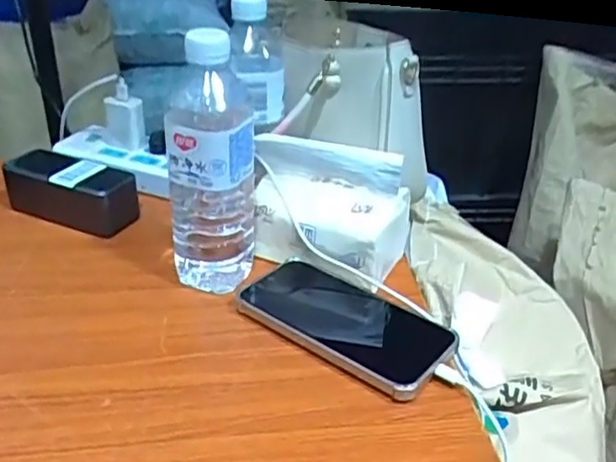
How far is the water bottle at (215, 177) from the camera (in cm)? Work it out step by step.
Opposite edges: (208, 28), (211, 293)
Real span ≈ 21.0 cm
Span in the image = √((211 − 208)² + (293 − 28)²) = 265 px
Focal length ≈ 640 px
Distance = focal length × real span / span in the image = 640 × 21.0 / 265 = 50.7 cm
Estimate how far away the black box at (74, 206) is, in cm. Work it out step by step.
Opposite edges: (2, 173), (140, 210)
Real span ≈ 14.1 cm
Span in the image = √((140 − 2)² + (210 − 173)²) = 143 px
Distance = focal length × real span / span in the image = 640 × 14.1 / 143 = 63.1 cm
